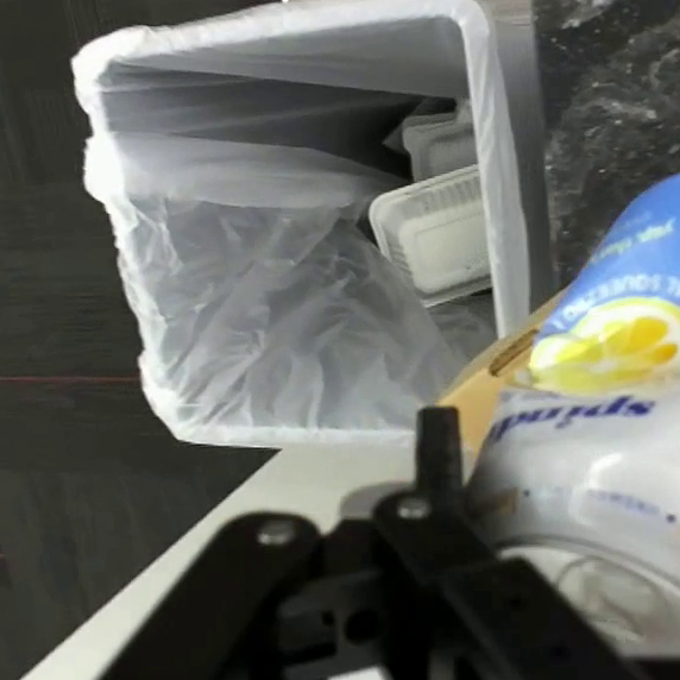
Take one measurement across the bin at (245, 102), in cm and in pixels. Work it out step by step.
Physical size ~ 37.3 cm
Opposite edges: (292, 2), (343, 443)
Size in pixels = sqrt((343 - 292)**2 + (443 - 2)**2) = 444 px
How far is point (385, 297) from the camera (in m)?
0.987
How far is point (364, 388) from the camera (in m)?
0.821
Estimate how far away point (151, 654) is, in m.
0.092
